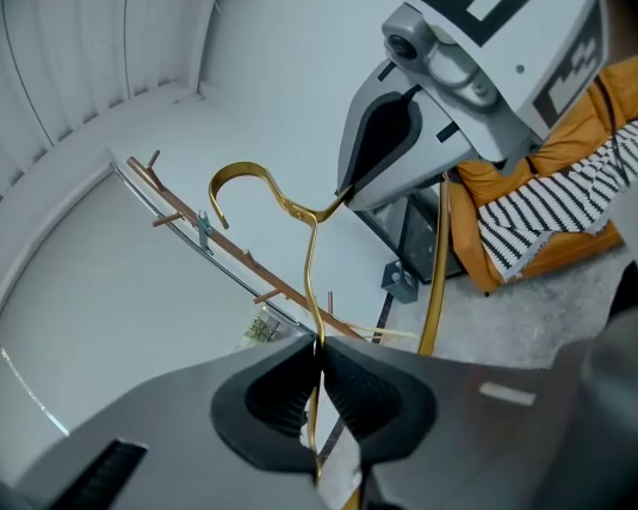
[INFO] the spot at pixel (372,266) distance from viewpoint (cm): 161.2
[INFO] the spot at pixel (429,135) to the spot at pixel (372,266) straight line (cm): 159.7
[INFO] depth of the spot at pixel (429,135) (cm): 8.3
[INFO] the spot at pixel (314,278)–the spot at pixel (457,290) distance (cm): 105.2
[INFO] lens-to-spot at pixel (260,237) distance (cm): 115.9
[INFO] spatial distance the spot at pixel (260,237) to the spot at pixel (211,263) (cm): 40.0
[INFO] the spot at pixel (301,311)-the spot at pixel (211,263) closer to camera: spot at pixel (211,263)
